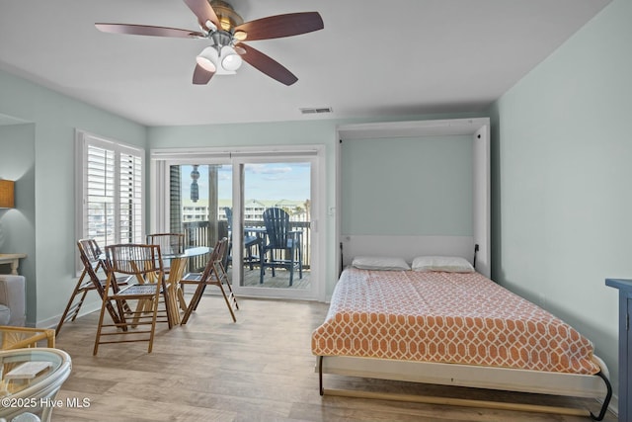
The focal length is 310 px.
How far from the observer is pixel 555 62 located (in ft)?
7.77

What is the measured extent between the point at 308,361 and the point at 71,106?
3.61m

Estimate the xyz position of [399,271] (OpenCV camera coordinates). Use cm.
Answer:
(94, 68, 348)

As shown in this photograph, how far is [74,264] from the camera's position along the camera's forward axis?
3.43m

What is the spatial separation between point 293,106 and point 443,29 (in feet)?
6.29

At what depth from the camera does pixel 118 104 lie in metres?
3.56

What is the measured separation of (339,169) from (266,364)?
7.33ft

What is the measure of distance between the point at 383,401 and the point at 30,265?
346 cm

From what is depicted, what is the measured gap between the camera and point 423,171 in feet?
12.8

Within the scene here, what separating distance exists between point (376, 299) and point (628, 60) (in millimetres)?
2092

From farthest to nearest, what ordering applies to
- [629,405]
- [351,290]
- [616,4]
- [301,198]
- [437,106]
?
1. [301,198]
2. [437,106]
3. [351,290]
4. [616,4]
5. [629,405]

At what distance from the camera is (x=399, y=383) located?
2.19 meters

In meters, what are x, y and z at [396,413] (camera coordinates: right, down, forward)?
(0.48, 1.21, 1.85)

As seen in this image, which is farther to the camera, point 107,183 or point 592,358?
point 107,183

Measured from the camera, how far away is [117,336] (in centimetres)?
298

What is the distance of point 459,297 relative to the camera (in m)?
2.45

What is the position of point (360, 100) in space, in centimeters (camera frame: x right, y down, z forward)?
(50, -122, 342)

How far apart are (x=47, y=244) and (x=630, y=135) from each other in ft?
15.6

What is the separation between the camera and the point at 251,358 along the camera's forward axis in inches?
99.0

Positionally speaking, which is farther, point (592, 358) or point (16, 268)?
point (16, 268)

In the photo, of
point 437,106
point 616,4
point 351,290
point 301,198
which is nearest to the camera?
point 616,4

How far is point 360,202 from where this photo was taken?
13.2 ft

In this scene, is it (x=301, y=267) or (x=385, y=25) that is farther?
(x=301, y=267)
